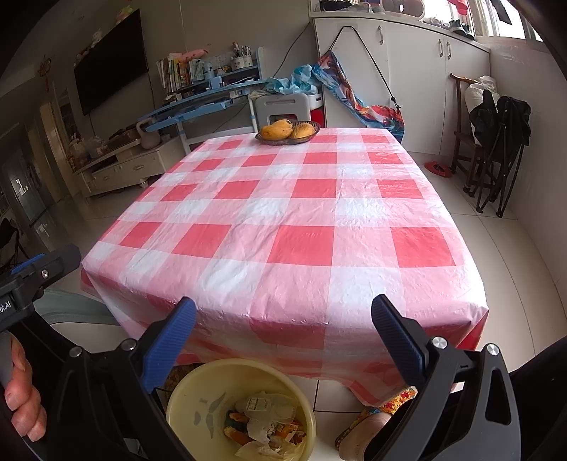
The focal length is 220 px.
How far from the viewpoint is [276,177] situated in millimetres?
314

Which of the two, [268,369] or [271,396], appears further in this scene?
[271,396]

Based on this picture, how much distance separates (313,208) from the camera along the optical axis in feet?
0.79

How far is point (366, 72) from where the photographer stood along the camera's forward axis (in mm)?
889

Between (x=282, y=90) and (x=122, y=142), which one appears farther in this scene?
(x=122, y=142)

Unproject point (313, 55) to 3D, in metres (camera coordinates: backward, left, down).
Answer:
(-1.033, -0.192, -1.183)

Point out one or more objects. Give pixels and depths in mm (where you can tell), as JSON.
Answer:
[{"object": "slipper", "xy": [393, 404]}, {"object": "yellow bin", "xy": [198, 396], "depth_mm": 277}, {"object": "fruit bowl", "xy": [288, 133], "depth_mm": 434}, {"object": "trash", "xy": [264, 422], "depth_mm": 324}, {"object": "table", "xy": [283, 220], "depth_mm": 232}]

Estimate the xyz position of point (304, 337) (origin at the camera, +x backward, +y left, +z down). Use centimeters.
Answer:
(-15.2, -1.6, 7.4)

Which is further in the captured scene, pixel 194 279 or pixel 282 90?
pixel 282 90

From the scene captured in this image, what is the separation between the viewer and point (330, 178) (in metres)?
0.29

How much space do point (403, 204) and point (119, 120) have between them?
2.48 meters

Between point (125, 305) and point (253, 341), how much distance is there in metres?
0.19

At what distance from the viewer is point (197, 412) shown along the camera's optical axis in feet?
0.88

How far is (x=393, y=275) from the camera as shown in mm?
155

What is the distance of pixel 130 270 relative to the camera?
7.92 inches

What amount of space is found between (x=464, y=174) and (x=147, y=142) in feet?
7.56

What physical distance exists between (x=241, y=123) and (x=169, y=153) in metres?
0.59

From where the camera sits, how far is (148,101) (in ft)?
4.48
